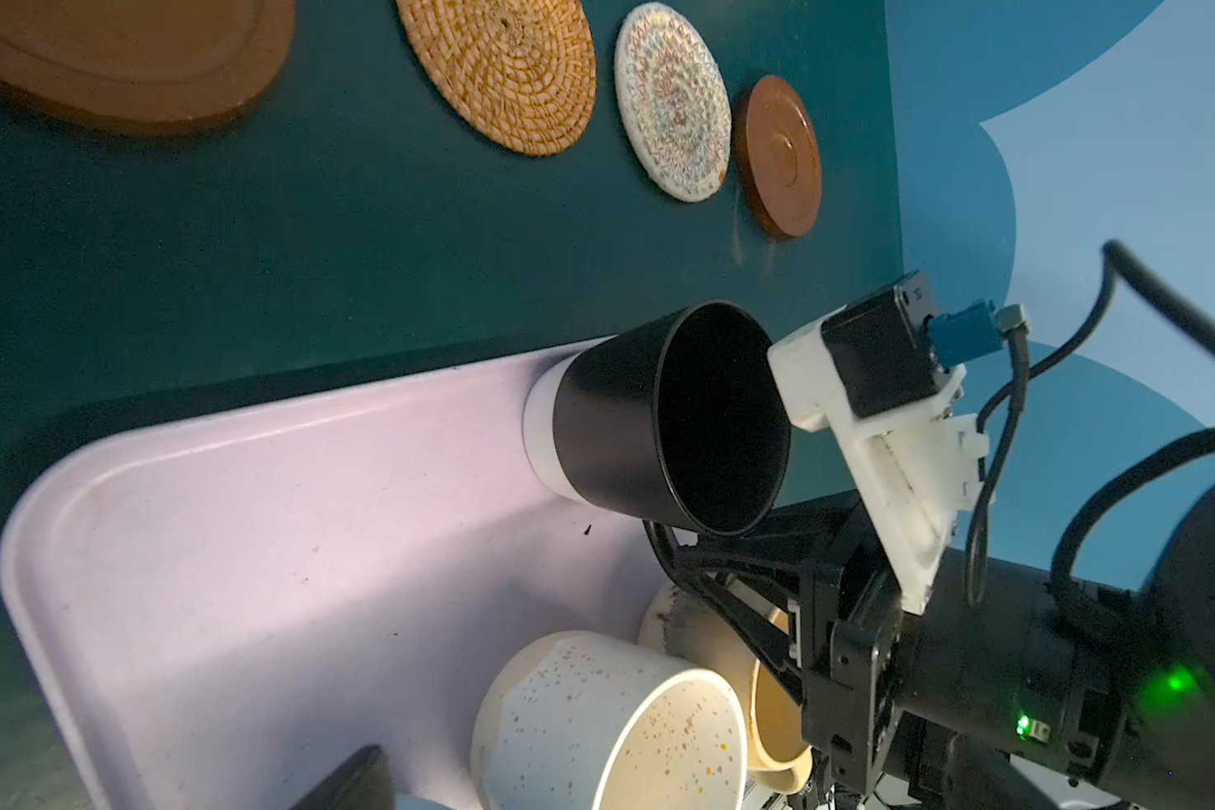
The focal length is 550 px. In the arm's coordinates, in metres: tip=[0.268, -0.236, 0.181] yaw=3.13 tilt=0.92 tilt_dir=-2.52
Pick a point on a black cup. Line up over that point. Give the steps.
Black cup: at (639, 423)
Where the gripper would land: (337, 604)
Gap right in the image ≈ 0.074 m
Gap up in the image ≈ 0.062 m
Image right, in the arm's axes = (cos(yaw), sin(yaw)) = (cos(3.13), sin(3.13)) = (-1.000, 0.012)
Image up, in the arm's axes = (-sin(yaw), cos(yaw)) = (-0.012, -1.000)
Move = gap right × image right + gap up × image up = 0.074 × (-1.000, 0.012) + 0.062 × (-0.012, -1.000) = (-0.075, -0.061) m
Goal = tip + move = (0.268, -0.236) + (-0.075, -0.061) = (0.193, -0.297) m
Length of the move = √((-0.075)² + (-0.061)²) = 0.097 m
Lined up before moving (within 0.02 m)? 0.097 ≥ 0.02, so no
